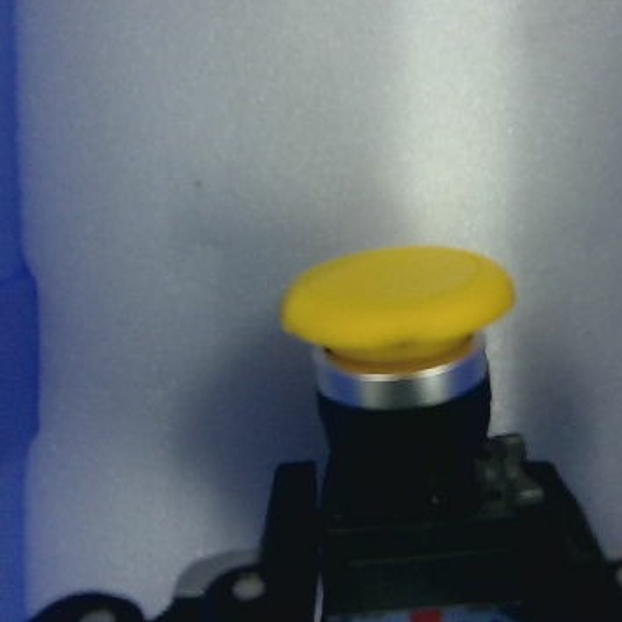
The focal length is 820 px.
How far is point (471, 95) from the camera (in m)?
0.158
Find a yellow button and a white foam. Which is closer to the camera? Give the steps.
Yellow button: at (380, 306), depth ≈ 13.2 cm
White foam: at (584, 43), depth ≈ 15.7 cm
Compare the depths: 13.2 < 15.7
Closer: yellow button
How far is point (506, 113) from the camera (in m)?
0.158
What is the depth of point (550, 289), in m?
0.161
